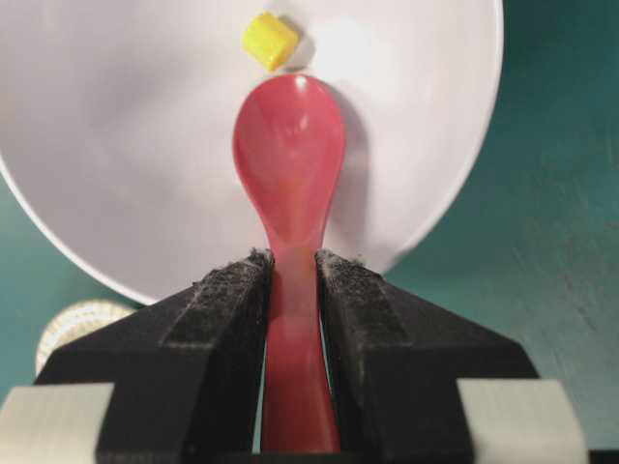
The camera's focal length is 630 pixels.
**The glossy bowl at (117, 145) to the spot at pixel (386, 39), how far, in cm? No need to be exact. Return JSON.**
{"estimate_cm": 10}

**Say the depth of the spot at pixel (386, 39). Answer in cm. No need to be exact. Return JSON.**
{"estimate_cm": 21}

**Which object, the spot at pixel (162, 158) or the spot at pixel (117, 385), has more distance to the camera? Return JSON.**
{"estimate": "spot at pixel (162, 158)"}

